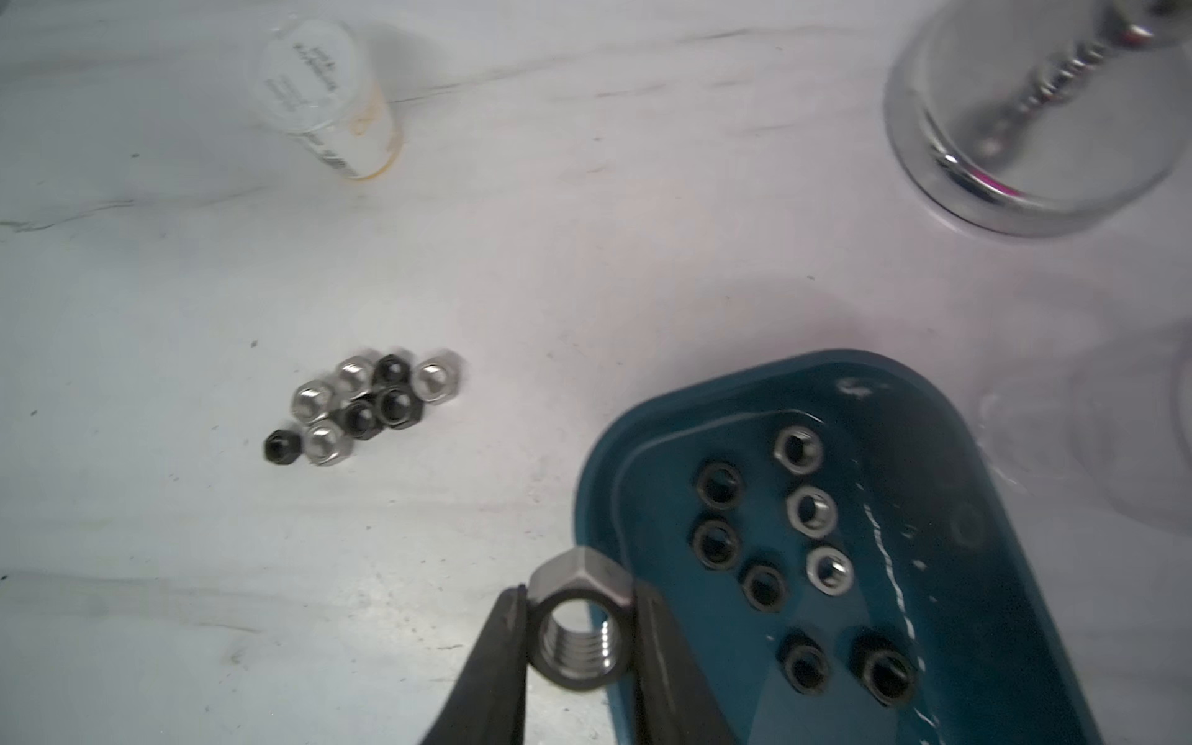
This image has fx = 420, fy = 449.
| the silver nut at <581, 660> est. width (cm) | 2 |
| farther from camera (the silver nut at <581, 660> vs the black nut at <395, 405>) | black nut |
